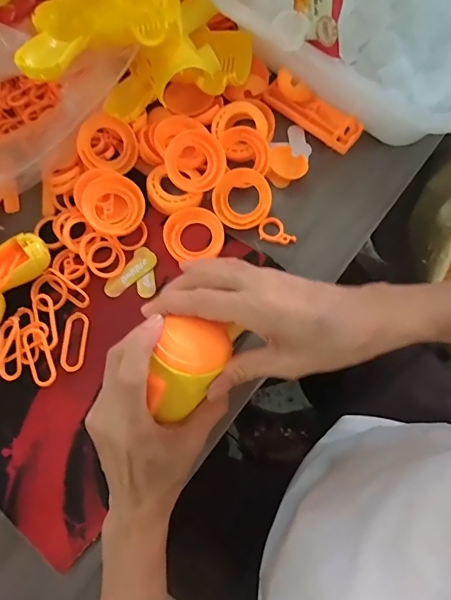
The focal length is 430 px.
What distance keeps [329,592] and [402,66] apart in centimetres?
42.4

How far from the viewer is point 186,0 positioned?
44.9 centimetres

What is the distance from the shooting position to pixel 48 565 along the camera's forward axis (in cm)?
35.3

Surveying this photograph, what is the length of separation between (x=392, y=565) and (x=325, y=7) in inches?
15.87

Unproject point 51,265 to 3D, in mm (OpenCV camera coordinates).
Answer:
(-168, -33, 413)

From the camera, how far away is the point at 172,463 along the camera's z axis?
28.6 centimetres

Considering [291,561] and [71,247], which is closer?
[291,561]

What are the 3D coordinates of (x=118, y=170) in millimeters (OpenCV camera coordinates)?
(-109, -133, 435)

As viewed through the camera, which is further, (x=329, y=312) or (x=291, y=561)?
(x=291, y=561)

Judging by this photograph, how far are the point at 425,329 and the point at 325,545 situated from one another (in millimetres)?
159

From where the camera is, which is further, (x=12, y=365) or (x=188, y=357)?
(x=12, y=365)

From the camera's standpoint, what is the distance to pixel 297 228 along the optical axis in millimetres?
424

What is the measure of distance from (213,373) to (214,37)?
1.180 feet

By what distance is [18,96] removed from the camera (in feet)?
1.53

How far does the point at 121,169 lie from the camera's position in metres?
0.43

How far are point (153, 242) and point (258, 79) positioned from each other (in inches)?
8.25

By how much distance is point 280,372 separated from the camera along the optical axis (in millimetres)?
264

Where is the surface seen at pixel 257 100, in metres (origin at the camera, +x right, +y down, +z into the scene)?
(0.034, -0.211, 0.444)

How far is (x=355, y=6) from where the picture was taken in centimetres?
38.3

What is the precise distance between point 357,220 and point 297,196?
6.5 centimetres

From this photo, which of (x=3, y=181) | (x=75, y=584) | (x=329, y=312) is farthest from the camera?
(x=3, y=181)

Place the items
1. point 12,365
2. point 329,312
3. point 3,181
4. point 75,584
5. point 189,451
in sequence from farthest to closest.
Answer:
point 3,181
point 12,365
point 75,584
point 189,451
point 329,312

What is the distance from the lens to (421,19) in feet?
1.26
